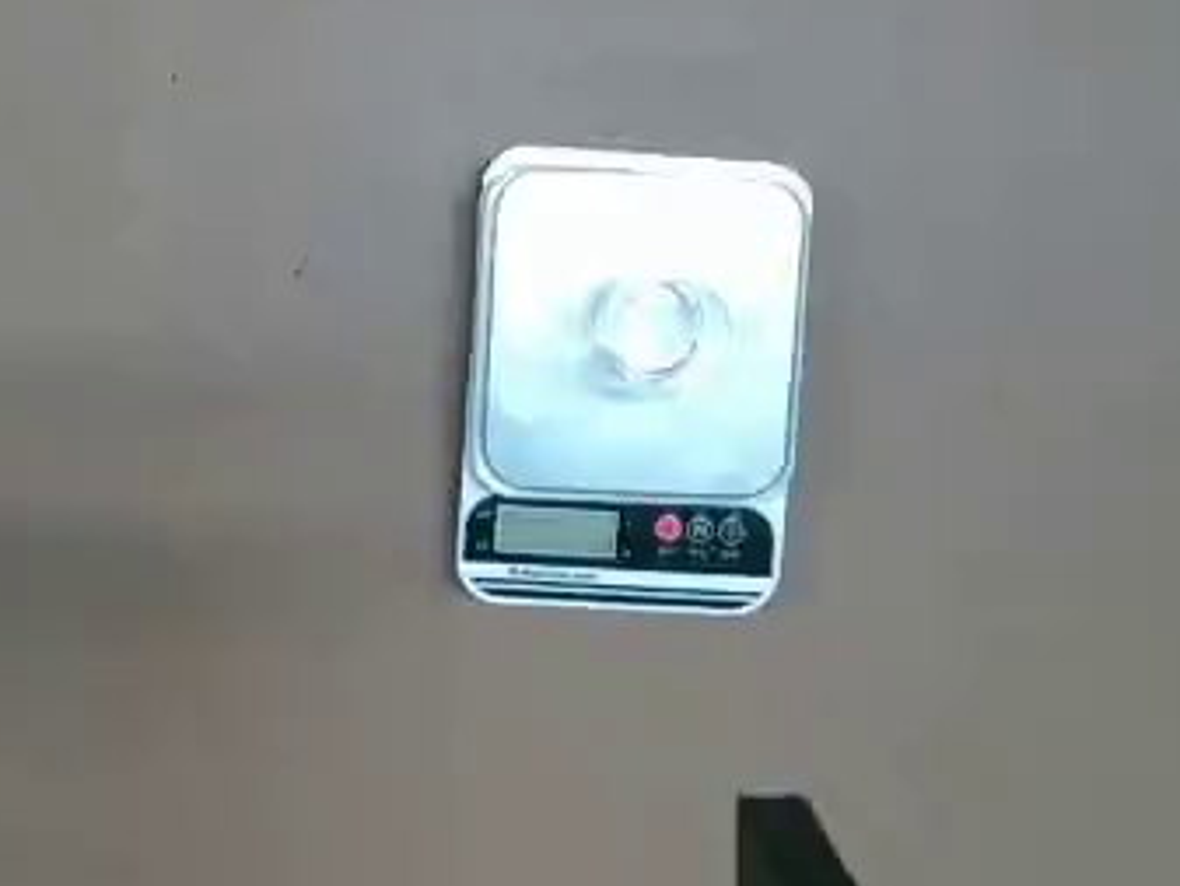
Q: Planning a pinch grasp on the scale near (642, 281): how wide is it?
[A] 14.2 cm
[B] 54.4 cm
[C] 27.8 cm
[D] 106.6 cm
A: A
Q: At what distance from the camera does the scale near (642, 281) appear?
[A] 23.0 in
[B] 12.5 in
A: A
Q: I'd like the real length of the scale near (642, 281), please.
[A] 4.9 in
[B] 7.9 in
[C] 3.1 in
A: B
